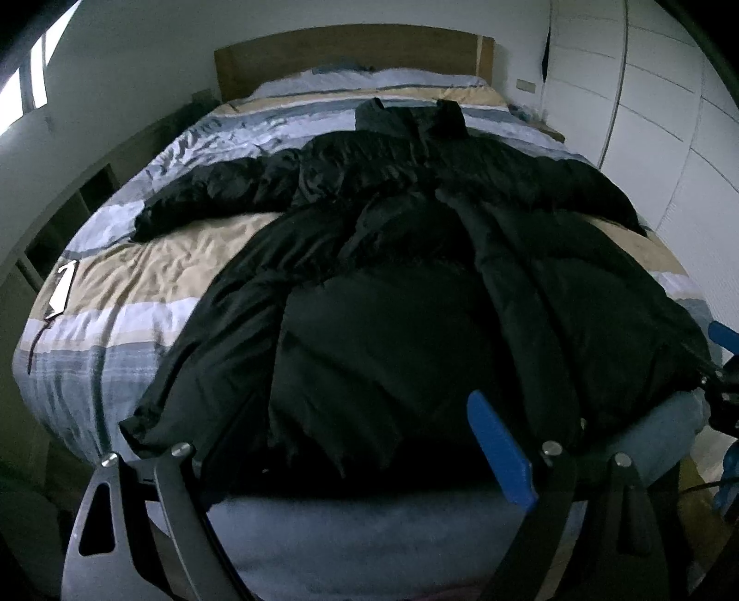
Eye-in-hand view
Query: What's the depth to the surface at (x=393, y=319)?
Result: 8.1 inches
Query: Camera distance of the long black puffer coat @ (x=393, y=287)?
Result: 9.0 inches
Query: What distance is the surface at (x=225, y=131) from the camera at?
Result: 36.4 inches
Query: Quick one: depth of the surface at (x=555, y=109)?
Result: 54.4 inches
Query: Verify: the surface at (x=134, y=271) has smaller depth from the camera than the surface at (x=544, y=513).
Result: nope
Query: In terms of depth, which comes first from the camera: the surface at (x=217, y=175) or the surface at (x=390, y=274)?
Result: the surface at (x=390, y=274)
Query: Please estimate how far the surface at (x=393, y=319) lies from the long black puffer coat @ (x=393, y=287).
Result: 1.3 inches
